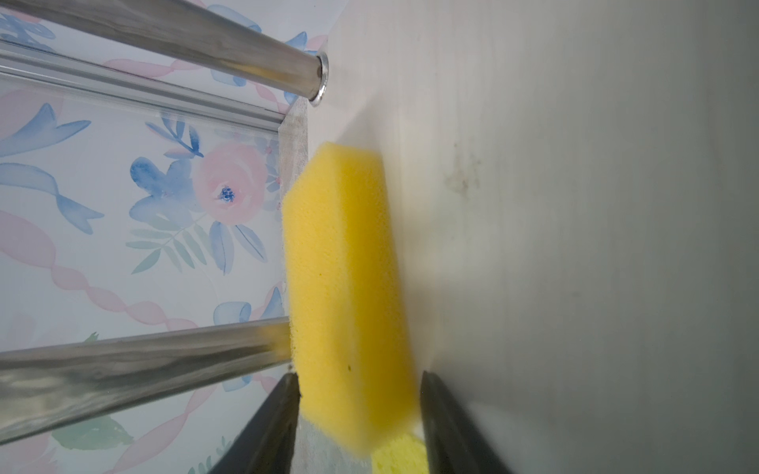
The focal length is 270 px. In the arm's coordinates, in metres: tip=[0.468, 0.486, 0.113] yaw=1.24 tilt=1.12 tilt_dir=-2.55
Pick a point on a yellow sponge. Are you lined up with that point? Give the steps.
Yellow sponge: pixel (349, 287)
Spot straight below the gripper: (369, 385)
Error right in the image ≈ -0.005 m
Error up in the image ≈ 0.033 m
Image right, in the arm's axes = (cos(yaw), sin(yaw)) = (cos(1.24), sin(1.24)) = (0.325, 0.946)
Image up, in the arm's axes = (-sin(yaw), cos(yaw)) = (-0.946, 0.325)
Move = error right × image right + error up × image up = -0.005 × (0.325, 0.946) + 0.033 × (-0.946, 0.325) = (-0.033, 0.006) m
Goal = tip + move = (0.468, 0.486) + (-0.033, 0.006) = (0.435, 0.492) m
Distance to move = √((-0.033)² + 0.006²) = 0.034 m
Lined up (within 0.02 m)? 0.034 ≥ 0.02, so no
